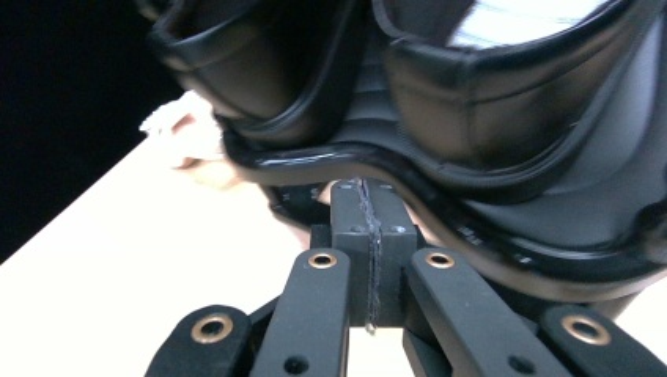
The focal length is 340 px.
What's the range from the camera to the point at column 552, row 239? (in cm)
~13.8 cm.
What distance is the point at column 246, row 30 from the camera at? (in cm)
~15.3 cm.
Need the farther of the point at column 274, row 123 and the point at column 167, row 275 from the camera.
The point at column 167, row 275.
How far away from the viewer does the point at column 510, row 156 sit? (in cm)
~13.5 cm.
Between the point at column 274, row 123 and the point at column 510, row 156, how far is it? (in cm)
~12.5 cm.
Depth estimate for the point at column 187, row 214, please. (in cm)
~37.4 cm.
Any idea how far the point at column 246, row 30 is from the point at column 552, row 239? (in cm)
~15.9 cm.
